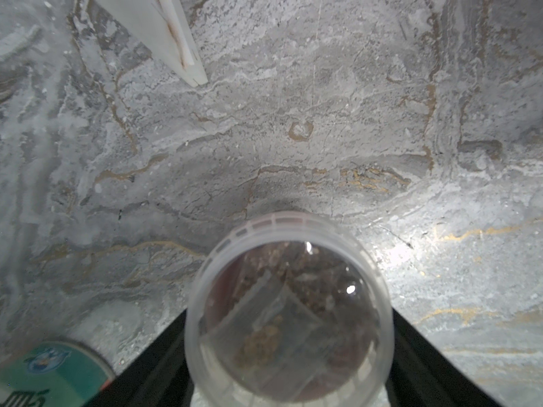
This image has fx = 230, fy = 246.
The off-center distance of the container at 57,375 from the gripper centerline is 4.9 inches left.
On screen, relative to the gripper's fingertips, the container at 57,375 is lower.
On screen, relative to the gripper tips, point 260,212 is higher.
